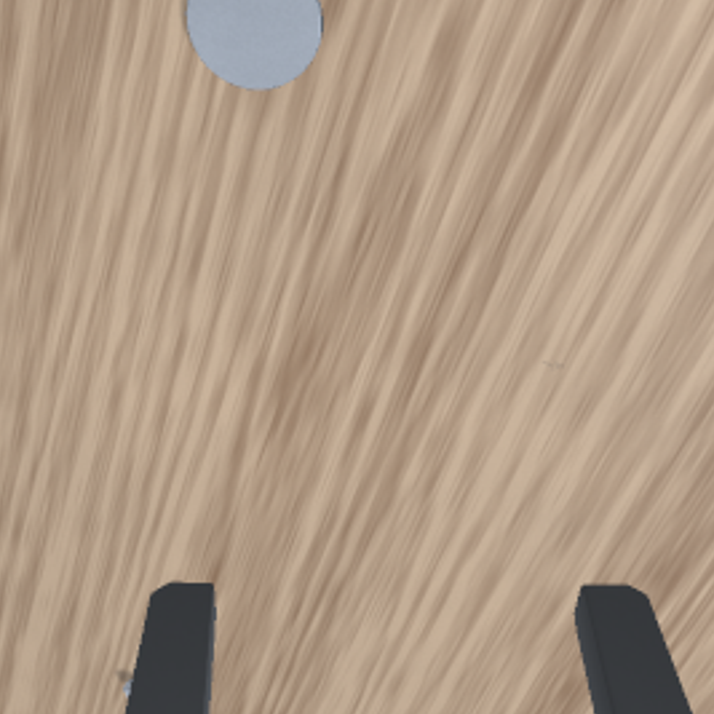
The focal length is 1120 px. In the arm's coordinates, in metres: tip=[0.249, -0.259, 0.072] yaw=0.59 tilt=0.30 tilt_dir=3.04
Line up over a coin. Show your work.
Coin: at (255, 20)
Where the gripper would land: (482, 219)
Gap right in the image ≈ -0.042 m
Gap up in the image ≈ 0.034 m
Image right, in the arm's axes = (cos(yaw), sin(yaw)) = (cos(0.59), sin(0.59)) = (0.831, 0.556)
Image up, in the arm's axes = (-sin(yaw), cos(yaw)) = (-0.556, 0.831)
Move = gap right * image right + gap up * image up = -0.042 * (0.831, 0.556) + 0.034 * (-0.556, 0.831) = (-0.054, 0.005) m
Goal = tip + move = (0.249, -0.259) + (-0.054, 0.005) = (0.195, -0.254) m
Length of the move = sqrt((-0.054)^2 + 0.005^2) = 0.054 m
Lined up already (within 0.02 m)? 0.054 >= 0.02, so no
